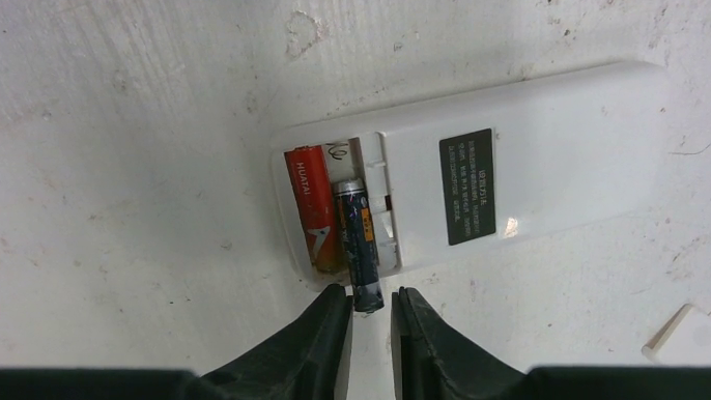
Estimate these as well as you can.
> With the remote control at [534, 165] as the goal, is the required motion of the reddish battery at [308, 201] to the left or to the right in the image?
Right
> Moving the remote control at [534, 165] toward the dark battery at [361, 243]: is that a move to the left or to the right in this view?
Left
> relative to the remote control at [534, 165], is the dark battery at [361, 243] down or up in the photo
Down
